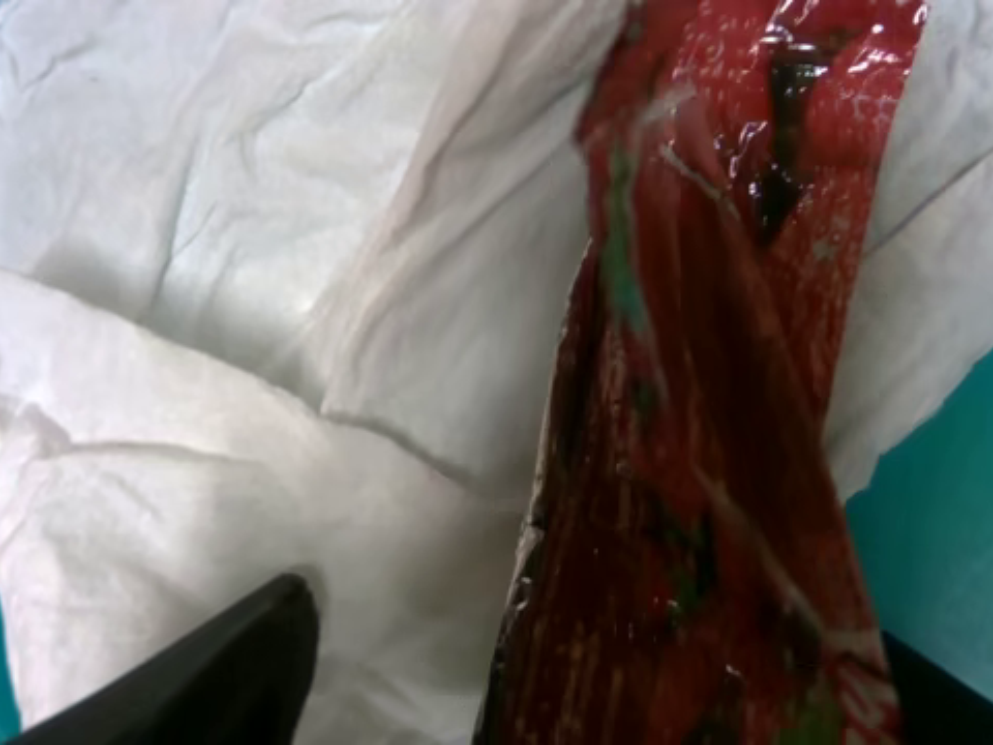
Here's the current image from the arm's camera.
Figure out whether the red foil packet lies left or right of the hand.
Right.

